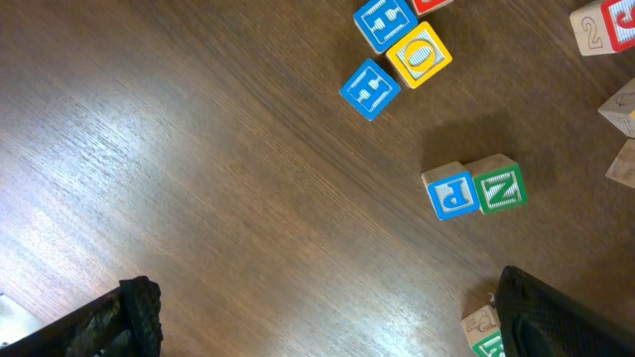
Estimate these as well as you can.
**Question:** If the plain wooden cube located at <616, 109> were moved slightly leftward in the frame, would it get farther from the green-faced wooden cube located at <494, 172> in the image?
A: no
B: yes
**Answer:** A

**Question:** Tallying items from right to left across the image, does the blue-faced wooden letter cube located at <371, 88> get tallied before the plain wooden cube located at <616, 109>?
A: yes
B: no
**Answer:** B

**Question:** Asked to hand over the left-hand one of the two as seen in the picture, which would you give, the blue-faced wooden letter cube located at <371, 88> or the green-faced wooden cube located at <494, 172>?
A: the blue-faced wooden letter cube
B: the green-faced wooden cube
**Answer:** A

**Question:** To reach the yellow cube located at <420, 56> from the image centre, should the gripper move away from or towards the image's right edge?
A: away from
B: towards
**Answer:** B

